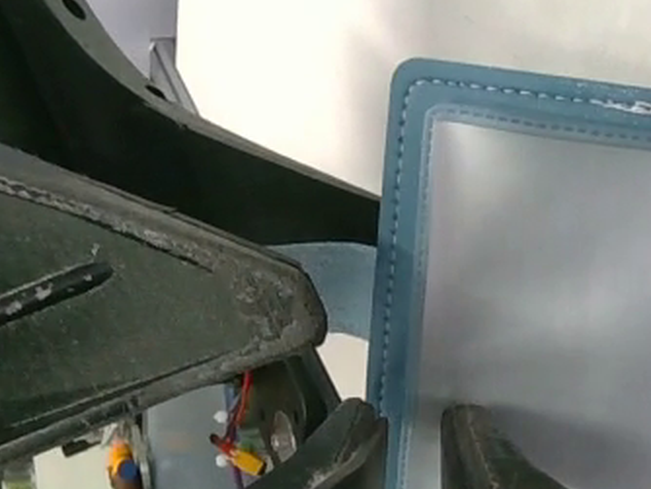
1. Tell me the distance from the camera to the spot at pixel (x=55, y=108).
approx. 21.2 cm
2. Please tell me the depth of the spot at pixel (x=435, y=73) as seen from the camera.
approx. 12.9 cm
3. Need depth of the spot at pixel (x=421, y=37) from the camera.
approx. 23.2 cm
4. how far away is the spot at pixel (x=560, y=332) from the camera in this shot
approx. 13.1 cm
5. Depth of the spot at pixel (x=273, y=262) from the viewer?
approx. 12.7 cm
6. Is it more than 7 cm from the camera to the spot at pixel (x=90, y=359)? Reply YES or NO.
YES
